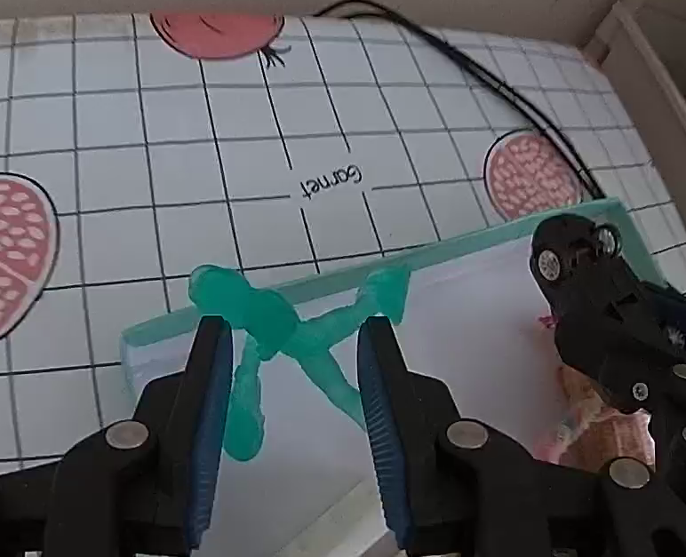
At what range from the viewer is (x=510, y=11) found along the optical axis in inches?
15.47

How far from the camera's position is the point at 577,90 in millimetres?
320

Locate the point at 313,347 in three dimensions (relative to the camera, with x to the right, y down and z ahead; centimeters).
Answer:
(-0.7, 1.7, 13.2)

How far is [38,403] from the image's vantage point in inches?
6.15

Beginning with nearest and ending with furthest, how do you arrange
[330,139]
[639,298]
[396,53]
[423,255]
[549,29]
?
[639,298]
[423,255]
[330,139]
[396,53]
[549,29]

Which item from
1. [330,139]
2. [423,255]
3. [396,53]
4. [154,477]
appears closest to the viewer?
[154,477]

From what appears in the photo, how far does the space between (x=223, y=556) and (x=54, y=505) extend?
0.368ft

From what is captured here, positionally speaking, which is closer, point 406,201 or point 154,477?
point 154,477

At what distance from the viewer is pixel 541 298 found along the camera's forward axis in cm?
23.5

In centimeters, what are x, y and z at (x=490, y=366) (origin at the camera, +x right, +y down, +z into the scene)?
(5.9, 3.6, 21.4)

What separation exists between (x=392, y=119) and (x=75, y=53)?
152mm

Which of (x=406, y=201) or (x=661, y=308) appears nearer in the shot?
(x=661, y=308)

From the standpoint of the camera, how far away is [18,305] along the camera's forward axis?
0.540ft

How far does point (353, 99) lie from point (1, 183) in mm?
162

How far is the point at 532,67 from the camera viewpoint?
311 mm

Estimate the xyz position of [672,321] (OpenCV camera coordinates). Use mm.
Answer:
(111, 18, 161)

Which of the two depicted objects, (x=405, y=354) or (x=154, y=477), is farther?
(x=405, y=354)

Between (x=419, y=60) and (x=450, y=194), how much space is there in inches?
3.32

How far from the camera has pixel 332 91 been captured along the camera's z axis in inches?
9.73

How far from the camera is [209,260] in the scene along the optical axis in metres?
0.196

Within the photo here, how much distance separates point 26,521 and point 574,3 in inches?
19.46

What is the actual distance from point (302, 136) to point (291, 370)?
0.104 m

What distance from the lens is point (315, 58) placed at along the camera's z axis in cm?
25.2
